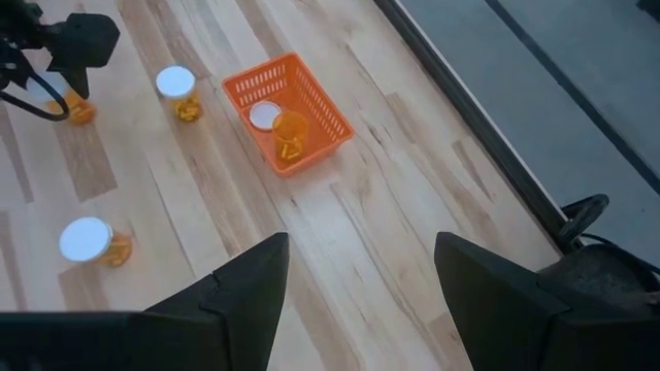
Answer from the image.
> the fingertips are the origin. camera axes are x right, y down, z forward. where is the bottle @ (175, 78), in cm?
(-20.4, -15.3, 30.3)
